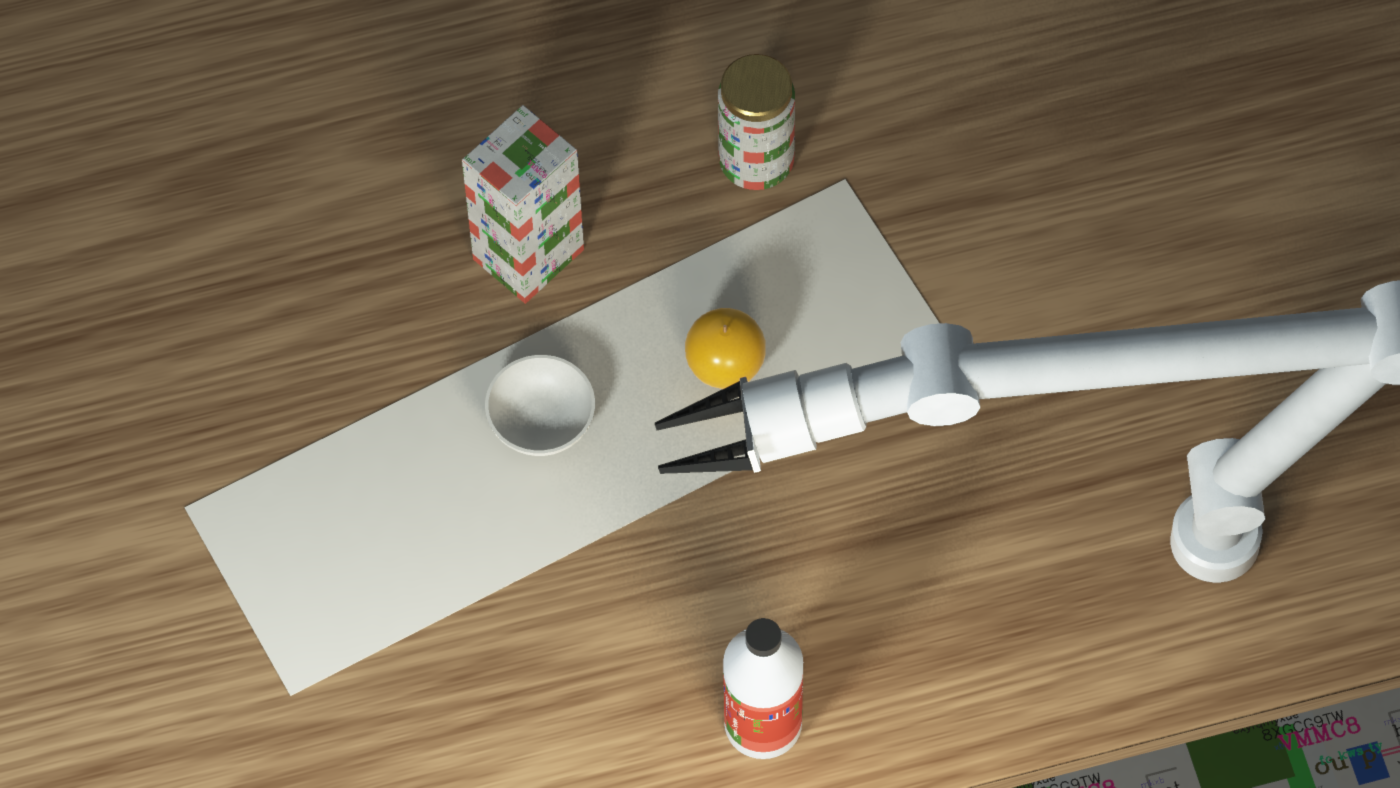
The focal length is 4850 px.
If you stretched a string from the box near column 523, row 203 straight to the bottle near column 763, row 690, how long would it be?
Answer: The box near column 523, row 203 and the bottle near column 763, row 690 sit about 0.49 metres from each other.
If I drew a straight line from pixel column 1052, row 745 to the jar near column 756, row 122, how long would it be?
Answer: Pixel column 1052, row 745 and the jar near column 756, row 122 sit about 0.62 metres from each other.
Give the depth of the jar near column 756, row 122 relative to the camera.
Answer: The distance from the camera to the jar near column 756, row 122 is 4.33 metres.
How far does the camera sit from pixel column 1238, row 348?
Answer: The distance from the camera to pixel column 1238, row 348 is 3.94 metres.
How far is the bottle near column 763, row 690 from me, looking through this camera?
Answer: The depth of the bottle near column 763, row 690 is 4.07 metres.
Does the gap between the lens and the box near column 523, row 203 exceed 2 metres?
Answer: Yes
